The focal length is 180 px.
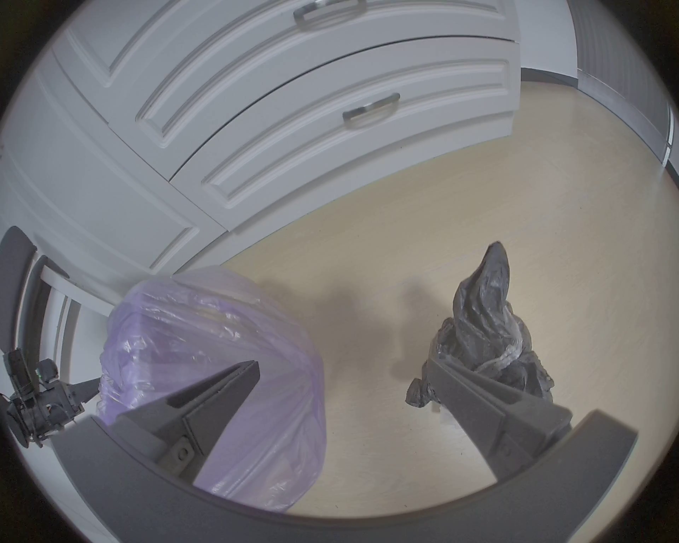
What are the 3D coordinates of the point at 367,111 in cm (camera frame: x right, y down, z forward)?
(5.2, -29.0, 26.3)

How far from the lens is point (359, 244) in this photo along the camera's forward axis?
33.4 cm

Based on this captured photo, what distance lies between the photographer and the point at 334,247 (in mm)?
353

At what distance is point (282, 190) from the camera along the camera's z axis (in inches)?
14.47

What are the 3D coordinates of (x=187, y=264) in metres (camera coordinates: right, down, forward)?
(-0.480, -0.022, 0.476)

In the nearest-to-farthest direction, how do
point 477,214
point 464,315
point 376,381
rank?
point 464,315 < point 376,381 < point 477,214

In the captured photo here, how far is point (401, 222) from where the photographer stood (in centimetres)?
32.0

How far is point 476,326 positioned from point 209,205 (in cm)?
48.4

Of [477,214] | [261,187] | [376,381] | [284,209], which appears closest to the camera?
[376,381]

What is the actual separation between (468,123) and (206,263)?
31.62 inches

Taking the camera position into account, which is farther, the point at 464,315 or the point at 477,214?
the point at 477,214

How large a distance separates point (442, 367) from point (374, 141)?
0.392 metres

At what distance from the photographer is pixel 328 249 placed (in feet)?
1.176

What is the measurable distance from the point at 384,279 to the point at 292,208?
0.277 m

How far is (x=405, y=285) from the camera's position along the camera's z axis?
0.877 ft

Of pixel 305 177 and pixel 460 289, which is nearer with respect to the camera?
pixel 460 289

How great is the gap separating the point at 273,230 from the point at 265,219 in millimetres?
42

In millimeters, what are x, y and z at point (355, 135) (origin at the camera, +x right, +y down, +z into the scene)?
(32, -262, 301)

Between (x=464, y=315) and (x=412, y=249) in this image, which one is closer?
(x=464, y=315)

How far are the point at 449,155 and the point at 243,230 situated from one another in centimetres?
54.3

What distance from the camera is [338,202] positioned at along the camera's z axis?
1.352 feet

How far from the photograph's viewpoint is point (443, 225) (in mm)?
284

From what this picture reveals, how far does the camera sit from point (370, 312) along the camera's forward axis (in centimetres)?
27.2
